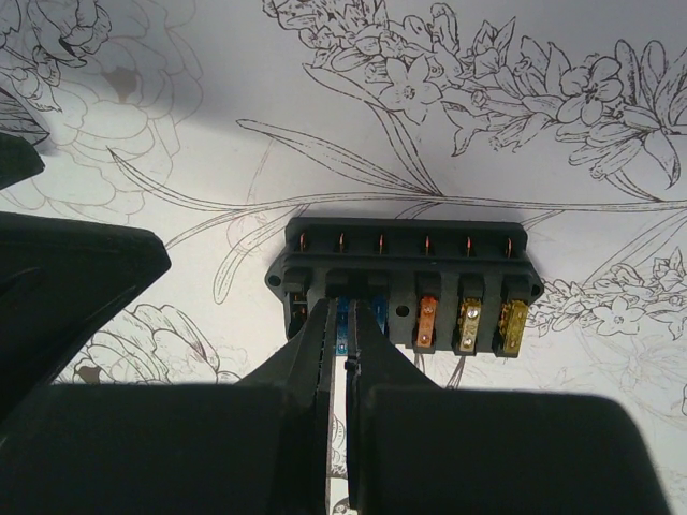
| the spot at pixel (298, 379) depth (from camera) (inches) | 3.1 |
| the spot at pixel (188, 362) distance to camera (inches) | 8.4 |
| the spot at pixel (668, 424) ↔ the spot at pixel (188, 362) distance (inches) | 9.4 |
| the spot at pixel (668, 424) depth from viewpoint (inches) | 8.0 |
